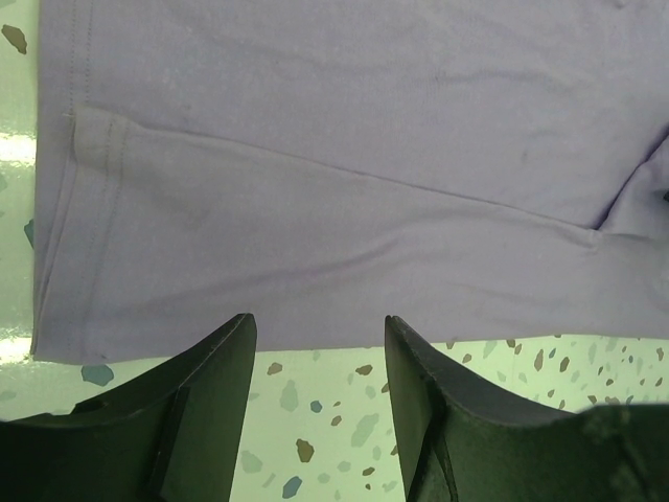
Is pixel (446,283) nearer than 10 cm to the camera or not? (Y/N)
N
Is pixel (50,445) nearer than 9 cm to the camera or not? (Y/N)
Y
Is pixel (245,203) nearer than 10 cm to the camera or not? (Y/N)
N
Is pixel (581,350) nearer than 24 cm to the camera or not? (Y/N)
N
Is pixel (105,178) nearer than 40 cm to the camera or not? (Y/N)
Y
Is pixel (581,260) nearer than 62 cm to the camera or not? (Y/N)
Y
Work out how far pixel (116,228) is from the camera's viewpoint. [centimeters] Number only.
20.9
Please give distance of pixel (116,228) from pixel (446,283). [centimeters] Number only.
22.6
